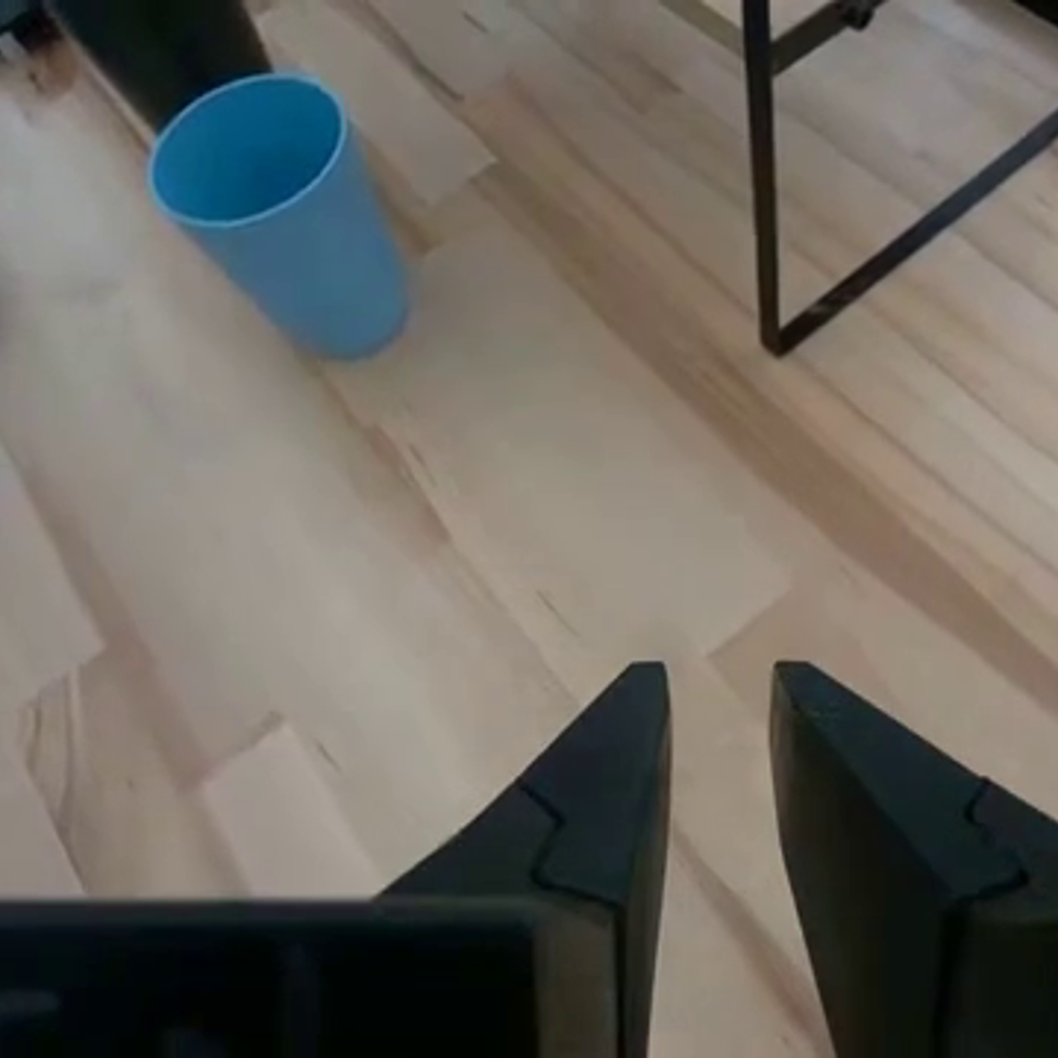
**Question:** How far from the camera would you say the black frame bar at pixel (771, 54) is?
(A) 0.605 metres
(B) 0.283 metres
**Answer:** B

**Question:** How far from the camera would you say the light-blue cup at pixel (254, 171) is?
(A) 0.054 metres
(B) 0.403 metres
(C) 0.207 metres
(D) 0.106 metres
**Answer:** B

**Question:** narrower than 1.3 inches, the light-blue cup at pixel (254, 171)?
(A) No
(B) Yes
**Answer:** A

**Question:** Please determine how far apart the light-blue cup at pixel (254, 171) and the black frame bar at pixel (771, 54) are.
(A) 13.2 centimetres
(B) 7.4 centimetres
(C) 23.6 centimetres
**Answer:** C

